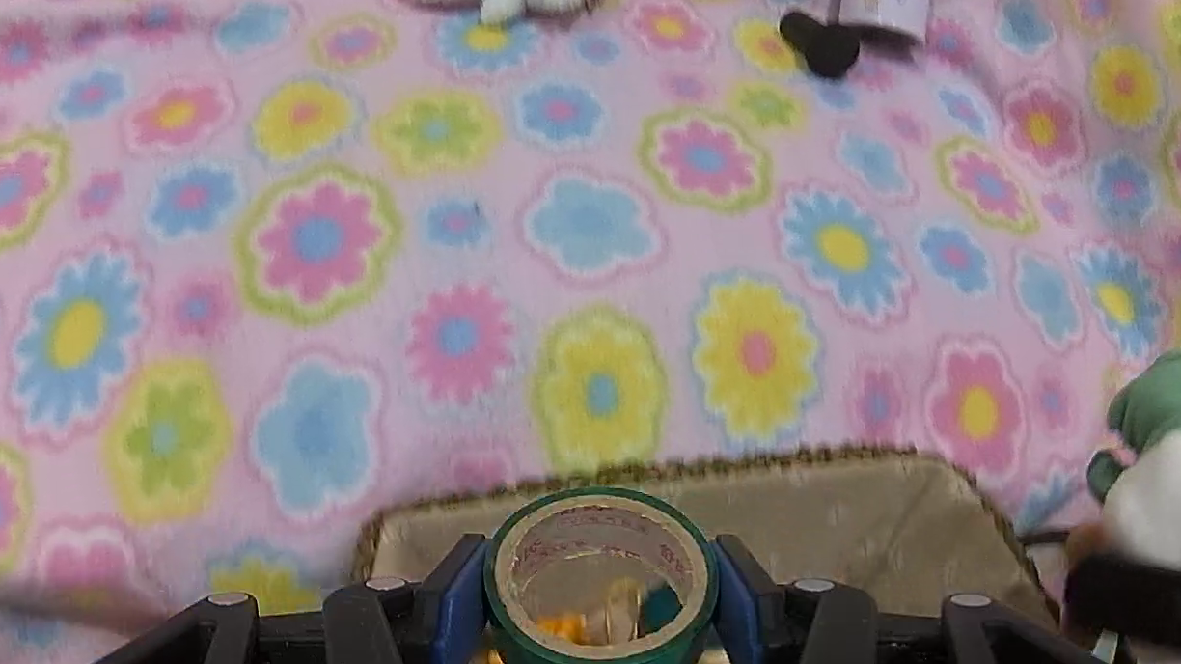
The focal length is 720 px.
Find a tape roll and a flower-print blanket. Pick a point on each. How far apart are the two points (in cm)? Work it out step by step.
Tape roll: pixel (559, 528), depth ≈ 15.0 cm
Flower-print blanket: pixel (215, 253), depth ≈ 25.3 cm
Offset across the image ≈ 16.7 cm
Depth offset = 25.3 − 15.0 = 10.3 cm
Straight-line distance = √(offset across the image² + depth offset²) = √(16.7² + 10.3²) = 19.6 cm
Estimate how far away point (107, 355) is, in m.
0.224
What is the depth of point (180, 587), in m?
0.209
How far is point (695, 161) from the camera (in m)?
0.335
